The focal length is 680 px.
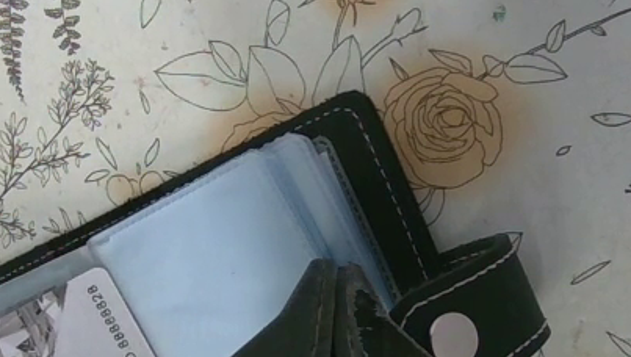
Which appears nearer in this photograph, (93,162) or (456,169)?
(456,169)

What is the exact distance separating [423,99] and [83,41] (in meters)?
0.091

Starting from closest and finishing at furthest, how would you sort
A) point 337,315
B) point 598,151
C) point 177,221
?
point 337,315
point 598,151
point 177,221

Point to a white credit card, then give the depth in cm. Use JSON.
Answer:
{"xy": [71, 345], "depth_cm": 17.8}

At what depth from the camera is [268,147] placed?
0.154 metres

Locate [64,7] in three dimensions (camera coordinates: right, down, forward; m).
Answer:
(-0.065, -0.044, 0.179)

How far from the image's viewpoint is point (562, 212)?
5.41 inches

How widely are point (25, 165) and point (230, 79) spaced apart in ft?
0.235

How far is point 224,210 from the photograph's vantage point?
0.519 feet

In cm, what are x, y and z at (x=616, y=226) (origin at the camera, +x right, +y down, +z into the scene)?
(6.1, 1.0, 13.4)

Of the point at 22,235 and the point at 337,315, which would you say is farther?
the point at 22,235

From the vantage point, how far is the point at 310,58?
15.4 cm

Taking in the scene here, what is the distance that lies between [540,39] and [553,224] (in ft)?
0.124

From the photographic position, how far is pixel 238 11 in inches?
6.26

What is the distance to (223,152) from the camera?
0.548 feet

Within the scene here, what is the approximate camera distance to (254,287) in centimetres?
15.9

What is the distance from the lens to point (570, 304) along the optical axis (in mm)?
140

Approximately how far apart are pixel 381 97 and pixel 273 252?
4.3 centimetres
